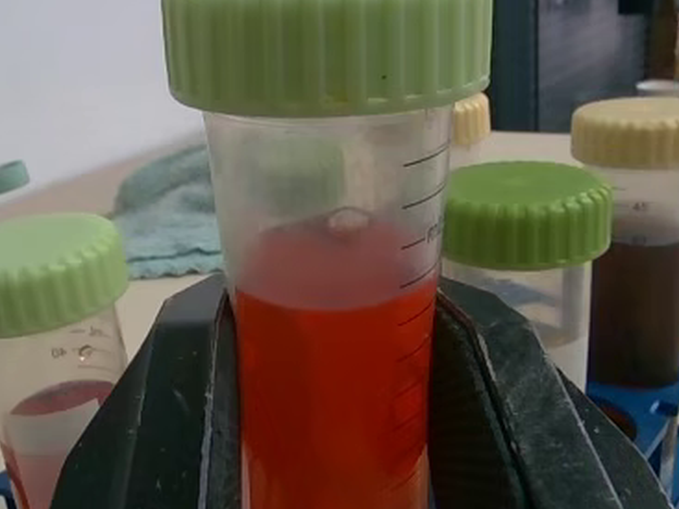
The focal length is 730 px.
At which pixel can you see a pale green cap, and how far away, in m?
[330,41], 0.063 m

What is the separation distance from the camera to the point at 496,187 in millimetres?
145

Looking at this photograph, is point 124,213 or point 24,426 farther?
point 124,213

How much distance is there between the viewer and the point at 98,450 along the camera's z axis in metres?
0.06

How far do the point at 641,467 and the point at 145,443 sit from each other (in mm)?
43

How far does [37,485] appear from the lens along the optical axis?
0.455 feet

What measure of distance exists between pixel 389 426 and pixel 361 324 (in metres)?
0.01

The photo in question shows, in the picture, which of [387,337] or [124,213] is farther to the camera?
[124,213]

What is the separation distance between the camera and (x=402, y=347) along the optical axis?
80mm

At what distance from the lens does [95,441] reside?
65 millimetres

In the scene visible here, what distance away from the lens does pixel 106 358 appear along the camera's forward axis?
134mm

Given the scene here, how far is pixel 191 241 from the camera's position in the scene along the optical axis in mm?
442

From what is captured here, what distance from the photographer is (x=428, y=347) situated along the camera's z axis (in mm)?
85

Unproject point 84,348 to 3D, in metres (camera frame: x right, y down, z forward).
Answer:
(-0.046, 0.017, 0.129)

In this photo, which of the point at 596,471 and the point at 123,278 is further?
the point at 123,278

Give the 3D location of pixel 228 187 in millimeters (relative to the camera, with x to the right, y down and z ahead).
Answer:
(-12, -7, 76)

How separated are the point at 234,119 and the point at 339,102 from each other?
0.01 m

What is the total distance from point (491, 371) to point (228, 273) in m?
0.03
